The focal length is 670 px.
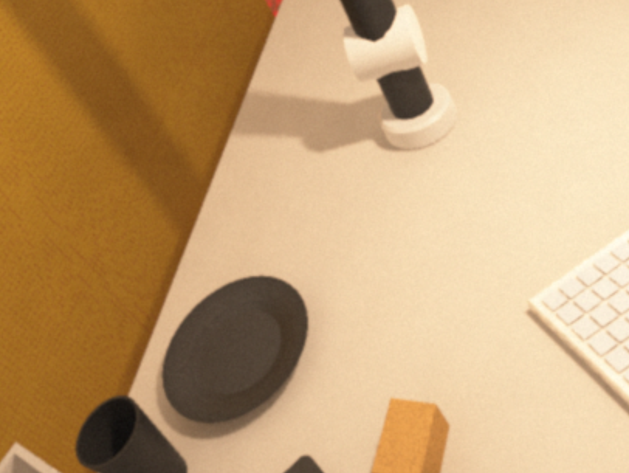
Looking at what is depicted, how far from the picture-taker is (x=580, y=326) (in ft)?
1.952

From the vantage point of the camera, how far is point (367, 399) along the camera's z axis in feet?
2.154

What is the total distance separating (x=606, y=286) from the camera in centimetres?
60.8

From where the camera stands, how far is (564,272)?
2.146 feet

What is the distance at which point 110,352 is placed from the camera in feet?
4.136

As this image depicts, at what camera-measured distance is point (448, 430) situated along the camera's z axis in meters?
0.603
